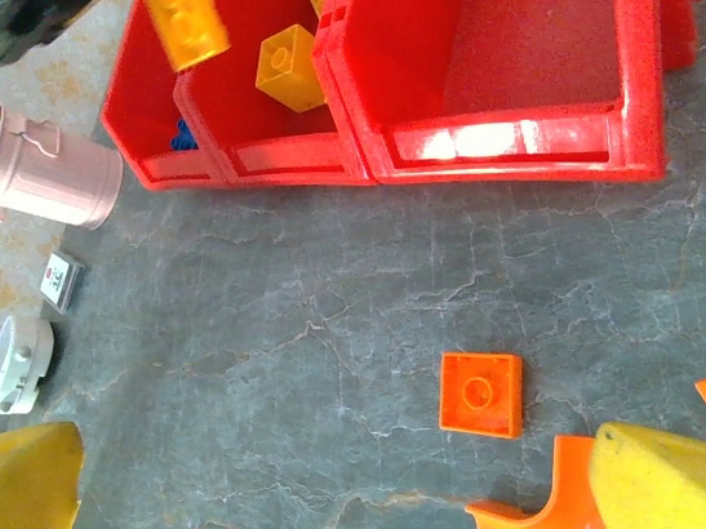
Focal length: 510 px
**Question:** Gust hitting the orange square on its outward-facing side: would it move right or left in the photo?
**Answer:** Left

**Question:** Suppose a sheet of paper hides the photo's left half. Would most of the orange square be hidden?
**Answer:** No

